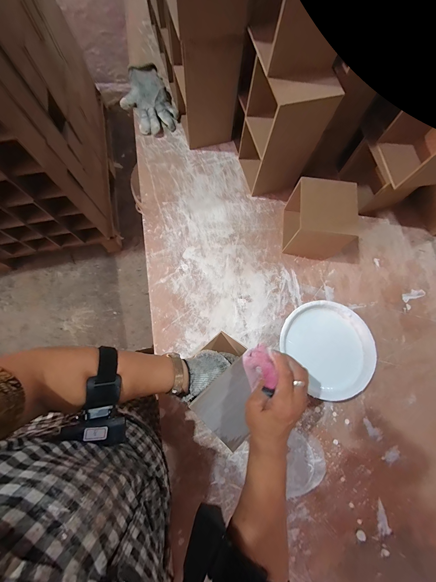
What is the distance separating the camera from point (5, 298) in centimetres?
119.9

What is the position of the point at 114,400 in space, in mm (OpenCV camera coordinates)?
(-124, 131, 282)

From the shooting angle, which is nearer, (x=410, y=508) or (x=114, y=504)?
(x=114, y=504)

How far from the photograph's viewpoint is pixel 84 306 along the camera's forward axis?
1.197 meters

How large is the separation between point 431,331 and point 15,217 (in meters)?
1.309

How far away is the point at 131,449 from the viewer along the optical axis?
32.8cm

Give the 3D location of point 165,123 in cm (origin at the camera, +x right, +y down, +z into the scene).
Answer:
(-13.0, -41.6, 58.5)

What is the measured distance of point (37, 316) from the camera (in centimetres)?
119.6

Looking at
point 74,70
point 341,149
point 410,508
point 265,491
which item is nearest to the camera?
point 265,491

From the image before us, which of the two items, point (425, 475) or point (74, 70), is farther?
point (74, 70)

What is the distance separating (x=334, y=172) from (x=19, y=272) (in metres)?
1.489

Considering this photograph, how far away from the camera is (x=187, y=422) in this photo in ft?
1.434

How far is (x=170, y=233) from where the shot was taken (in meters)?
0.530

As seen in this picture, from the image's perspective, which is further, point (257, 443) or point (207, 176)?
point (207, 176)

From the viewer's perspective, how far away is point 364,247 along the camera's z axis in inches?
21.50

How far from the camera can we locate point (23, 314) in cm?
121.7

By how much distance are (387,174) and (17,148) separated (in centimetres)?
90.4

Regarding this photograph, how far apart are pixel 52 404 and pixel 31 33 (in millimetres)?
1103

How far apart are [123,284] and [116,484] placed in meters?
1.125

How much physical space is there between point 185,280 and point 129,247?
916mm

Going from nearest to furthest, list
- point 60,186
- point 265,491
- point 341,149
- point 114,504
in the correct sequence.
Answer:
point 114,504 < point 265,491 < point 341,149 < point 60,186

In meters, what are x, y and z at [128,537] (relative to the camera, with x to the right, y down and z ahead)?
(-0.071, 0.194, 0.185)

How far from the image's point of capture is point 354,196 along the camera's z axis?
437mm
